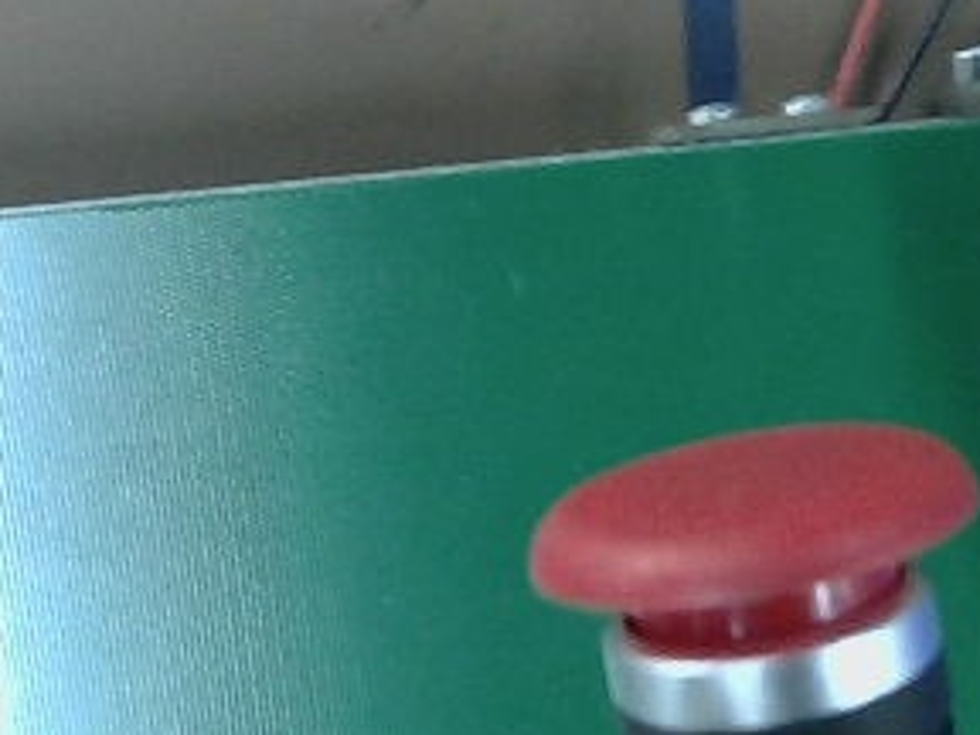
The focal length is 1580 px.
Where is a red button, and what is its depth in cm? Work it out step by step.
Position in the image: (729, 522)
Edges: (534, 568), (972, 470)
Span in the image = √((972 − 534)² + (568 − 470)²) = 449 px
True span ≈ 4.3 cm
Depth = focal length × true span / span in the image = 1580 × 4.3 / 449 = 15.1 cm
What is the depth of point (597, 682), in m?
0.248
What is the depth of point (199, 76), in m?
0.301
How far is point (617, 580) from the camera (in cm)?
14.2
